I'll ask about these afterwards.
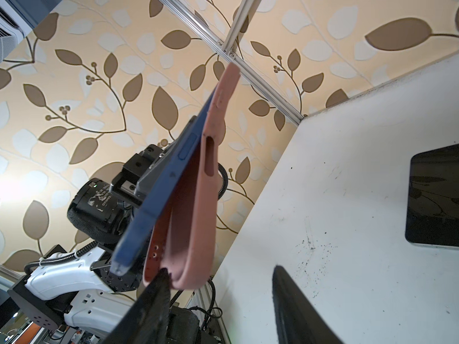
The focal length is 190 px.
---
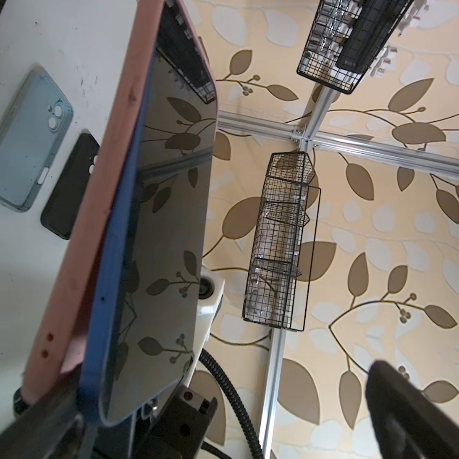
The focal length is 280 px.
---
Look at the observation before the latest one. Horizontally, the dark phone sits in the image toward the right.
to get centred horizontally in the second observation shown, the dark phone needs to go right.
